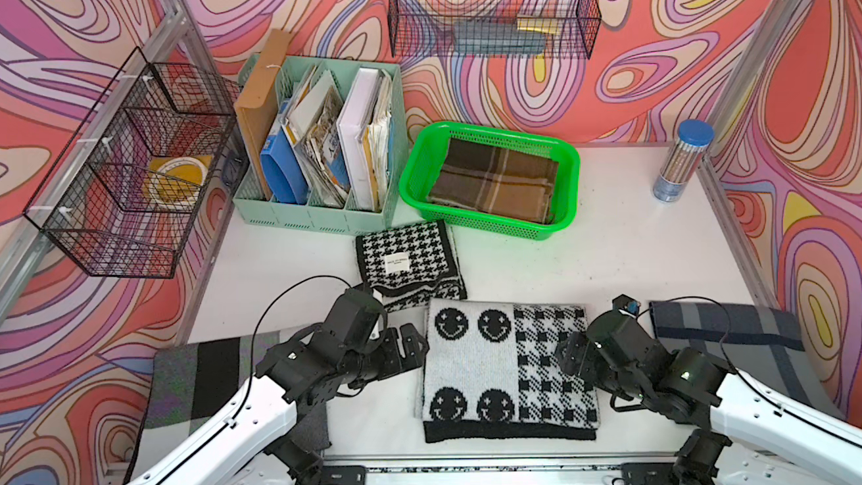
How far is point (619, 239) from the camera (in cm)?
105.8
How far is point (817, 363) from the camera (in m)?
0.888
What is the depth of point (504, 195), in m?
1.077
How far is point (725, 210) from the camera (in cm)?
115.9
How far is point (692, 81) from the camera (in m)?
1.128
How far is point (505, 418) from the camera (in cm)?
77.8
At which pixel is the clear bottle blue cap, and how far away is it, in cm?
(695, 135), 98.1 cm
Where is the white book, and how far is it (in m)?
(365, 119), 0.906 m
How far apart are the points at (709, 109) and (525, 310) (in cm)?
71.1
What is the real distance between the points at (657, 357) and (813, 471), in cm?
18.3
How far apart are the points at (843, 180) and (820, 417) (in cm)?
50.1
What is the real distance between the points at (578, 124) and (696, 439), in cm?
74.7
